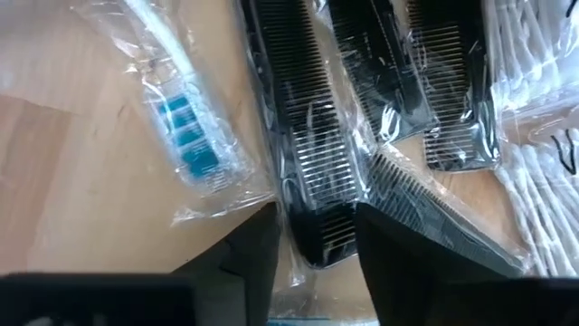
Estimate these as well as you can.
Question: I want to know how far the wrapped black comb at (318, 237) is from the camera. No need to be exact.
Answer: 102 mm

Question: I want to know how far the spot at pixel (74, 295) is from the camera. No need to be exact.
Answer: 36 mm

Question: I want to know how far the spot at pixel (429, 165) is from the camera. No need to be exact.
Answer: 116 mm

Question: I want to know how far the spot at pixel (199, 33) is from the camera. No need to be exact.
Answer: 95 mm

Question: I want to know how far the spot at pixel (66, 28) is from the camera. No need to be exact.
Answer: 85 mm

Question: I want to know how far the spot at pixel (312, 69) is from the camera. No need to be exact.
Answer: 103 mm

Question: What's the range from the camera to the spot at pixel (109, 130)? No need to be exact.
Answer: 88 mm

